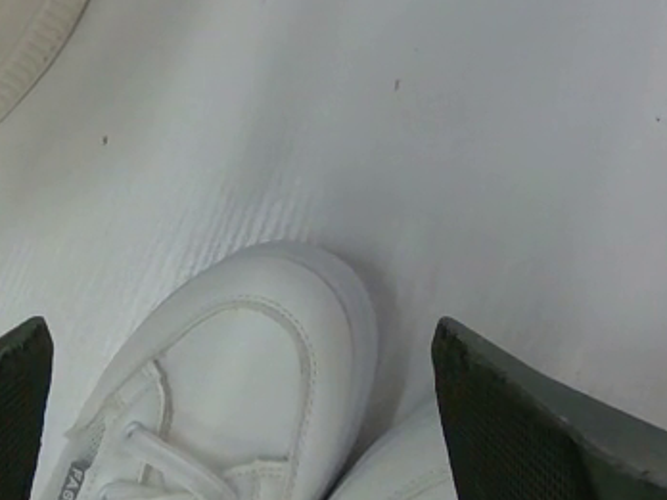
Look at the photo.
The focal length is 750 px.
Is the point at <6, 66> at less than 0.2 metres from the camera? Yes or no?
No.
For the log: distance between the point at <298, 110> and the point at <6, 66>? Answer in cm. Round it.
The actual distance between the point at <298, 110> and the point at <6, 66> is close to 12 centimetres.
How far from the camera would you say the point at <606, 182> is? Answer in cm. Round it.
The distance between the lens and the point at <606, 182> is 26 centimetres.
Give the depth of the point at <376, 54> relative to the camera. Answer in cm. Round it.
In this image, the depth of the point at <376, 54> is roughly 28 centimetres.
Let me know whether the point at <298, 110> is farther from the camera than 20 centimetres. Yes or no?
Yes.
